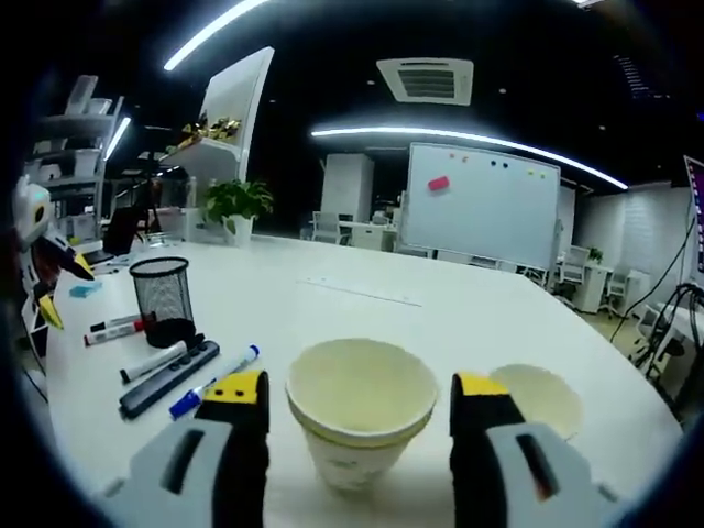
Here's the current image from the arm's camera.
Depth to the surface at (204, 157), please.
107.2 cm.

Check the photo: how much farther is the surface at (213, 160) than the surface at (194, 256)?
48.5 cm.

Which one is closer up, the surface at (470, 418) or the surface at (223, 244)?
The surface at (470, 418).

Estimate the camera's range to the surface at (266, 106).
279.6 cm.

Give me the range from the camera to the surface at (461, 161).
108.5 cm.

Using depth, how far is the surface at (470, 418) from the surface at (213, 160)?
161.3 cm.

